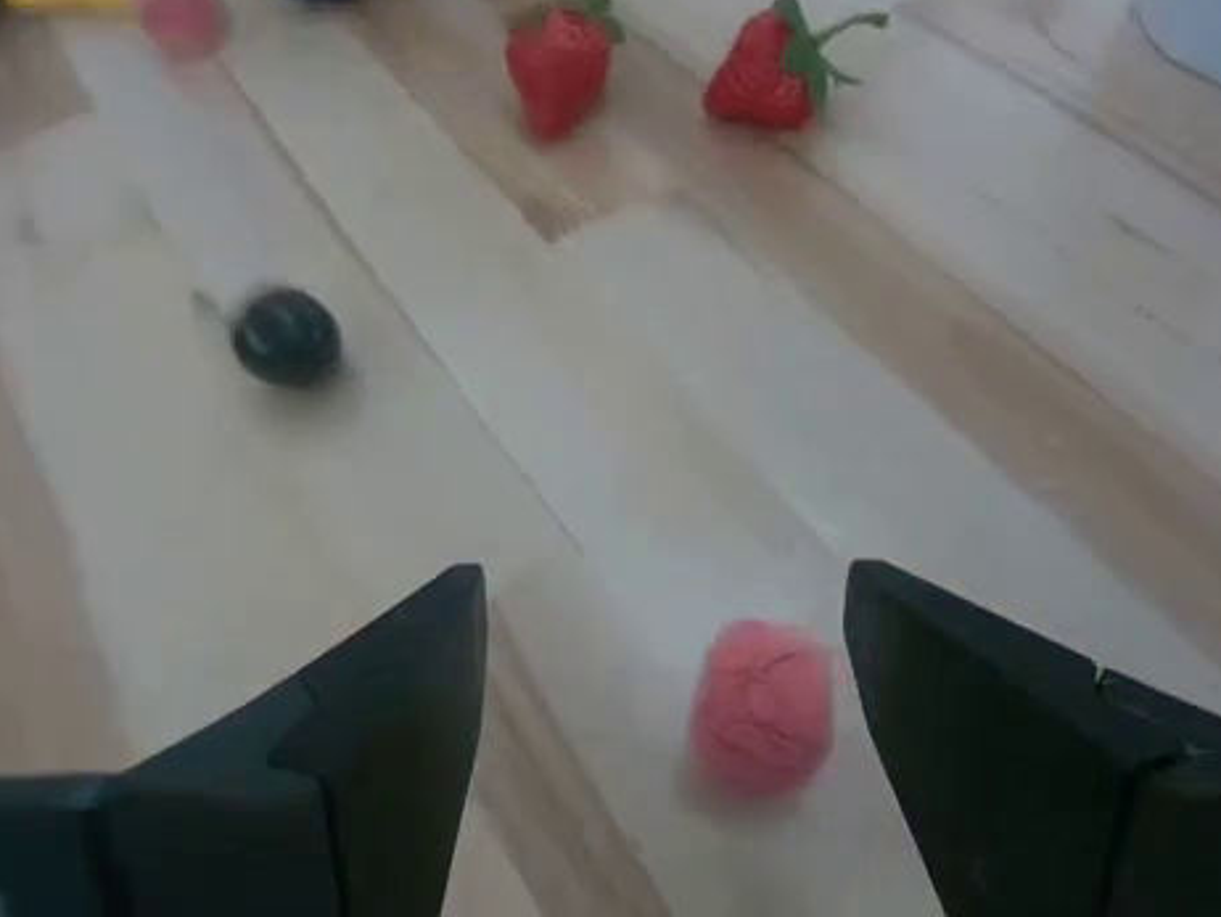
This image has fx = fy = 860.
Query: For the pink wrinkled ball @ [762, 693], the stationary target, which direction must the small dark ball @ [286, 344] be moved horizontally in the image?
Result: right
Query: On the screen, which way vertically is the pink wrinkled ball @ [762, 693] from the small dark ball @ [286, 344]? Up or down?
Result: down
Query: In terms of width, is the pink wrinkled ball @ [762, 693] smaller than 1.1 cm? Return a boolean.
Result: False
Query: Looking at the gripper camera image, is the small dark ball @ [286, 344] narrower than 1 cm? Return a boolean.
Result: False
